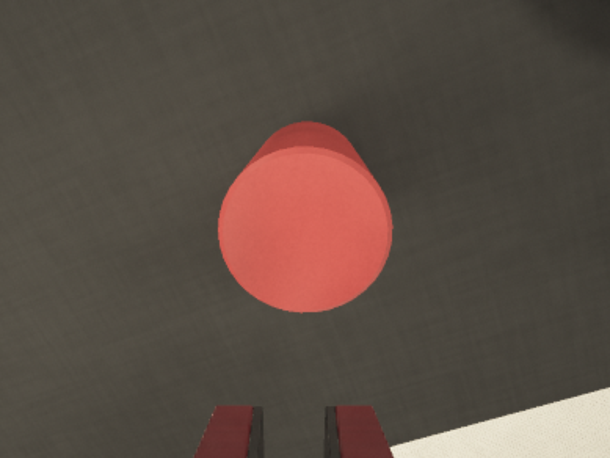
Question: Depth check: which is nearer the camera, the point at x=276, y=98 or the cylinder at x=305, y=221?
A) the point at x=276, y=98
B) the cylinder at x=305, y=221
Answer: B) the cylinder at x=305, y=221

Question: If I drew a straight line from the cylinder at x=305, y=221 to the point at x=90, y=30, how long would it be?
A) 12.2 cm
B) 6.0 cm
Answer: A) 12.2 cm

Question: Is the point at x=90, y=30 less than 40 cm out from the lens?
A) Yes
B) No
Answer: A) Yes

